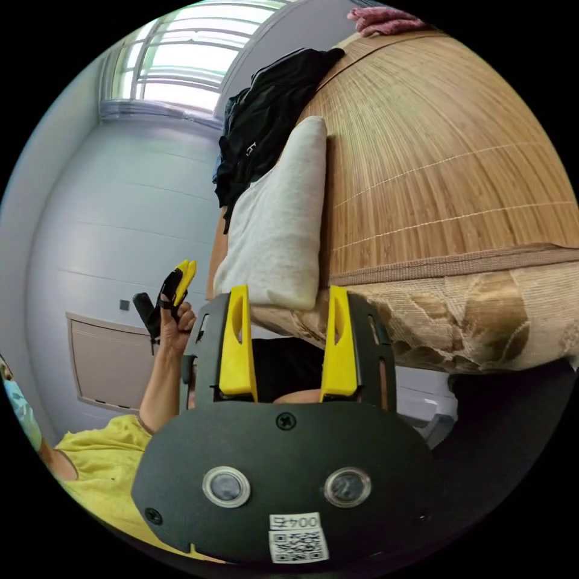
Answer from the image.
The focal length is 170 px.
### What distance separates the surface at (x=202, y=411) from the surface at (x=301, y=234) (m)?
The surface at (x=202, y=411) and the surface at (x=301, y=234) sit about 0.210 metres from each other.

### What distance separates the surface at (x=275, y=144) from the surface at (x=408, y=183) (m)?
The surface at (x=275, y=144) and the surface at (x=408, y=183) sit about 0.598 metres from each other.

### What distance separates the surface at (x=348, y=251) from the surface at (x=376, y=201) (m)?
The surface at (x=348, y=251) and the surface at (x=376, y=201) sit about 0.072 metres from each other.

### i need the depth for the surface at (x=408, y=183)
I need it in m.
Relative to the camera, the surface at (x=408, y=183) sits at a depth of 0.133 metres.

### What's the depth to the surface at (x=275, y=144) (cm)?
In this image, the depth of the surface at (x=275, y=144) is roughly 48.9 centimetres.

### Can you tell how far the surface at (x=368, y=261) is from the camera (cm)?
From where the picture was taken, the surface at (x=368, y=261) is about 17.1 centimetres away.

